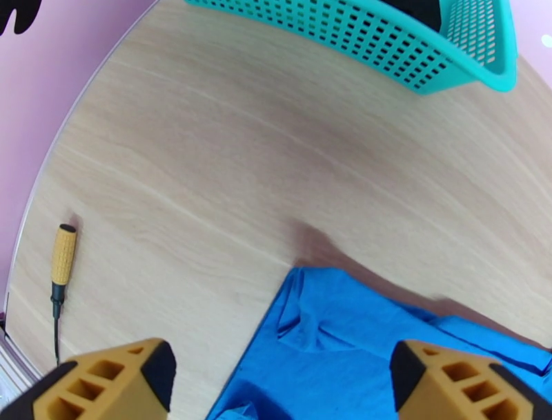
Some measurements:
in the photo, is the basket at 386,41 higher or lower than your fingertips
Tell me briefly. In the photo, the basket at 386,41 appears higher than the fingertips.
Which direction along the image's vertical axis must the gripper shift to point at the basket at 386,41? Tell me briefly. The gripper should go up.
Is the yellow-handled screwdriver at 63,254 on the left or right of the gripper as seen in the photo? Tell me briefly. left
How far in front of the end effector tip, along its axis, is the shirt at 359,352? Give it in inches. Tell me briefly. 3 in along the approach axis.
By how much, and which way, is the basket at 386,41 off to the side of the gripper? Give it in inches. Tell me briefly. It comes to 3 in right.
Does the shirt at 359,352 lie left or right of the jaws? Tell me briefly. Going by the photo, right.
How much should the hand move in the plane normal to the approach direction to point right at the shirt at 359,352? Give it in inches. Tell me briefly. The gripper should go 3 in right and 5 in down.
